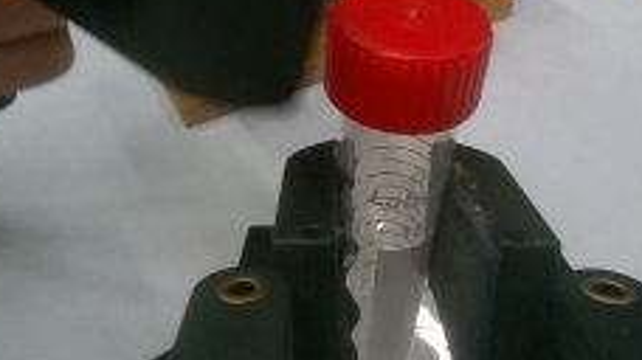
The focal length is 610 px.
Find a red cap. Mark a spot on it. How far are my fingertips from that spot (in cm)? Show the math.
Where the fingertips would meet: pixel (376, 198), depth: about 11.2 cm
Red cap: pixel (409, 29), depth: about 6.2 cm
Ahead = object depth - fingertip depth = 6.2 - 11.2 = -5.0 cm
Right of the fingertips: about -0.1 cm
Down from the fingertips: about -2.0 cm
Total distance = sqrt(ahead^2 + right^2 + down^2) = sqrt((-5.0)^2 + (-0.1)^2 + (-2.0)^2) = 5.4 cm
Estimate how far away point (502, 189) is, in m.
0.082
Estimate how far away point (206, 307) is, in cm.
6.5
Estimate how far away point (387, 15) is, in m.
0.064
